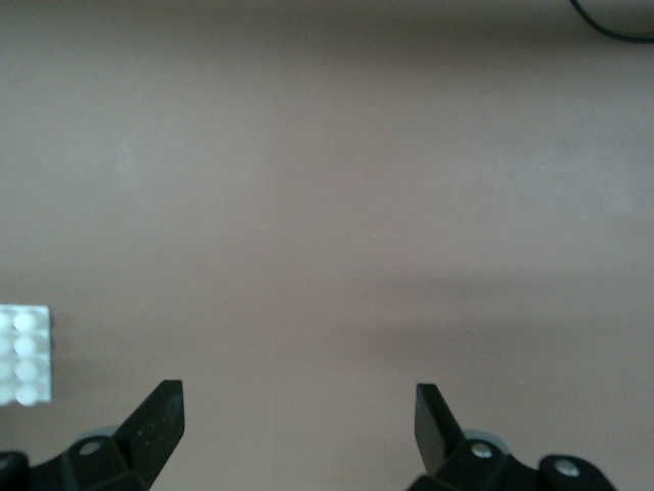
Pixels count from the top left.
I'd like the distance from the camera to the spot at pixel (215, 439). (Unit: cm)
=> 54.2
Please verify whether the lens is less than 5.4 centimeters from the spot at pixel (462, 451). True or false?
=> False
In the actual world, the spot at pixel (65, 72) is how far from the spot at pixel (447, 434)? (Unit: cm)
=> 58.9
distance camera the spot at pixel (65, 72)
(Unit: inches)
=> 19.3
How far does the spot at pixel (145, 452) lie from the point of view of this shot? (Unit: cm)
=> 12.0
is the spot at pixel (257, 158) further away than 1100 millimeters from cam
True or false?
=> False
